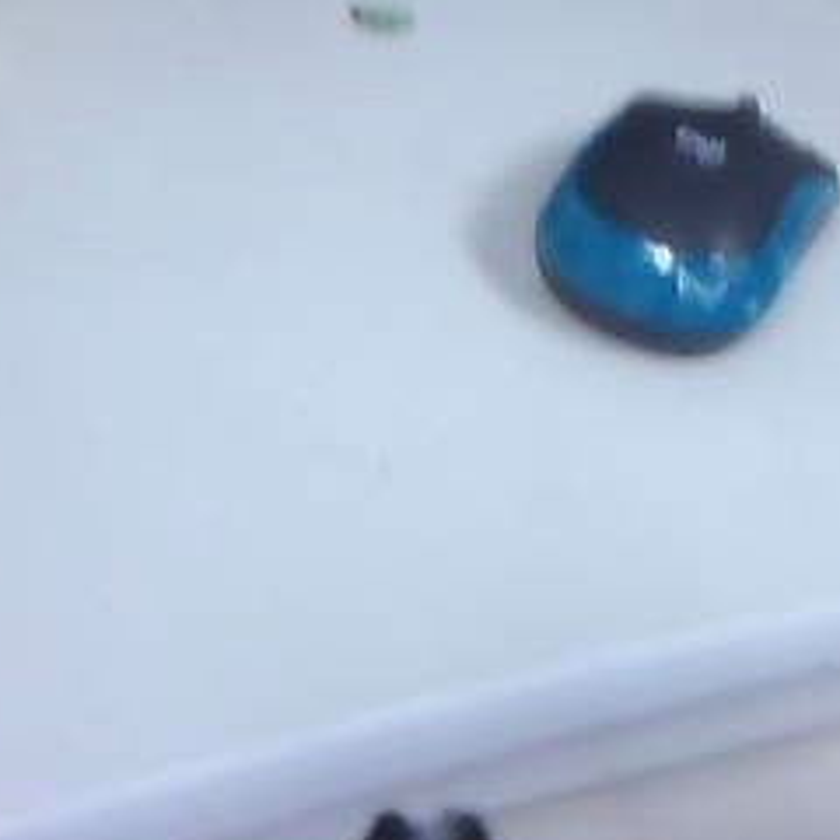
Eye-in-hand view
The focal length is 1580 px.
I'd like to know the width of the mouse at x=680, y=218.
5.2 centimeters
